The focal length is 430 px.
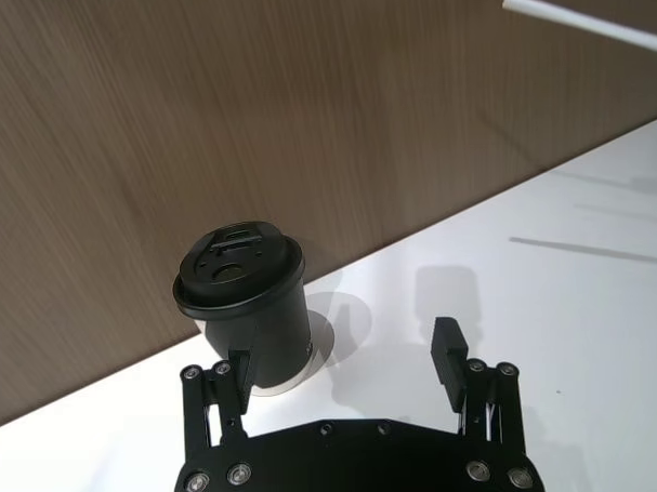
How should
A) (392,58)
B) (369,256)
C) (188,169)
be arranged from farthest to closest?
(369,256) → (392,58) → (188,169)

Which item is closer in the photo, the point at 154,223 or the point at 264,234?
the point at 264,234

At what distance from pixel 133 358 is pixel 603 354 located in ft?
1.207

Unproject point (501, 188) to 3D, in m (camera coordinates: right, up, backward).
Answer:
(0.207, 0.069, -0.506)

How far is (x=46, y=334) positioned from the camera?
33.3 cm

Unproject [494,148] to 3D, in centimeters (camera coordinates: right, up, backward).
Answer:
(18.6, 10.9, -47.4)

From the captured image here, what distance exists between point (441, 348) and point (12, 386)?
1.135 ft

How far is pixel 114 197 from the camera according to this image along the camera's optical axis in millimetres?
319

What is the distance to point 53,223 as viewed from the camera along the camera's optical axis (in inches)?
12.09

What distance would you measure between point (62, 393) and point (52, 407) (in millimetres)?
12

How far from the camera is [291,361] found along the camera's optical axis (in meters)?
0.297

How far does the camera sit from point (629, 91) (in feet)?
1.783

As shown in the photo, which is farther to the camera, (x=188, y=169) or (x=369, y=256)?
(x=369, y=256)

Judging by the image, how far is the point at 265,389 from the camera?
11.94 inches

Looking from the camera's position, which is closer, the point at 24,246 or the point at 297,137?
the point at 24,246

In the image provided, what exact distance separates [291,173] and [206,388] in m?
0.250

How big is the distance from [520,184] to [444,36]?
21.5 cm

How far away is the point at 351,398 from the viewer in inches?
11.51

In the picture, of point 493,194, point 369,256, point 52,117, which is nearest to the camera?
point 52,117

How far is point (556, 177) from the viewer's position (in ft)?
1.655

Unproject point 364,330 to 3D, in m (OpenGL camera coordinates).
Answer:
(0.029, -0.069, -0.348)

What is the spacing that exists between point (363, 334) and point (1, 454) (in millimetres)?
283

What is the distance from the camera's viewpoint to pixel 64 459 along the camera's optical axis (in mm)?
298
